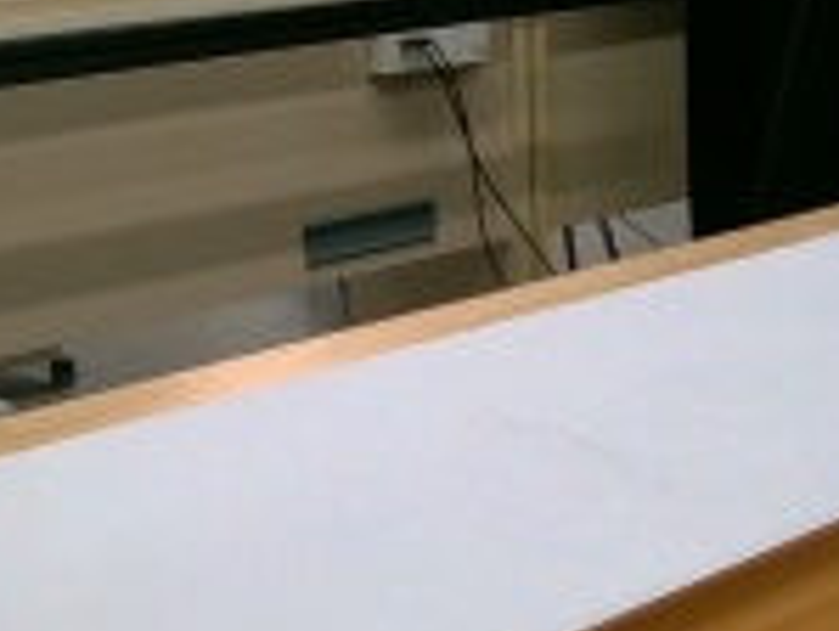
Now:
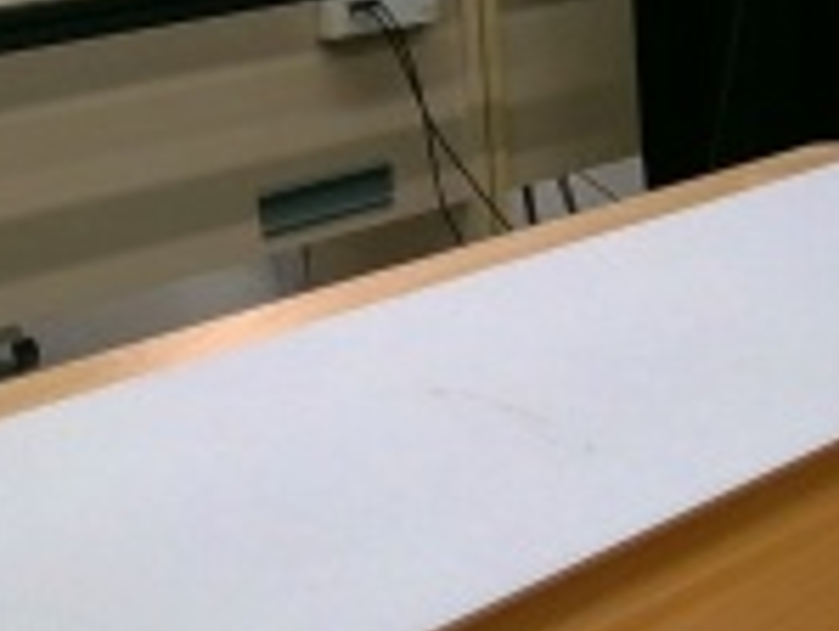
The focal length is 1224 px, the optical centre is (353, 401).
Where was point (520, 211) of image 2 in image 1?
[560, 250]
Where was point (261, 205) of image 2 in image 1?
[306, 236]
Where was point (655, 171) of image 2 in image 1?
[702, 218]
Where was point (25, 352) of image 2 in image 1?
[62, 370]
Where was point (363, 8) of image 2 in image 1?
[415, 46]
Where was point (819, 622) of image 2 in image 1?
out of view
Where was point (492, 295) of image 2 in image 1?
[560, 333]
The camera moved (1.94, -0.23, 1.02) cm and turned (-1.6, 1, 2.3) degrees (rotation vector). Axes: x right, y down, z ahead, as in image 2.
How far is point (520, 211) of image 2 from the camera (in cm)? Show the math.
Same point in image 1: (560, 250)
Lens distortion: small
With the camera's turn undone = (560, 250) rotated by (1.6, -1, -2.3) degrees = (532, 208)
Parallax in x = 532 - 520 = 12 px
Pixels from centre = 532 - 353 = 179 px
Depth = (focal length * move right - pixels from centre * move ahead) / parallax = (1224 * 1.94 - 179 * 1.02) / 12 = (2374.56 - 182.58) / 12 = 2191.98 / 12 = 182.7 cm
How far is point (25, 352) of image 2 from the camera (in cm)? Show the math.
Same point in image 1: (62, 370)
Lens distortion: small
With the camera's turn undone = (62, 370) rotated by (1.6, -1, -2.3) degrees = (37, 348)
Parallax in x = 37 - 25 = 12 px
Pixels from centre = 37 - 353 = -316 px
Depth = (focal length * move right - pixels from centre * move ahead) / parallax = (1224 * 1.94 - (-316) * 1.02) / 12 = (2374.56 - (-322.32)) / 12 = 2696.88 / 12 = 224.7 cm
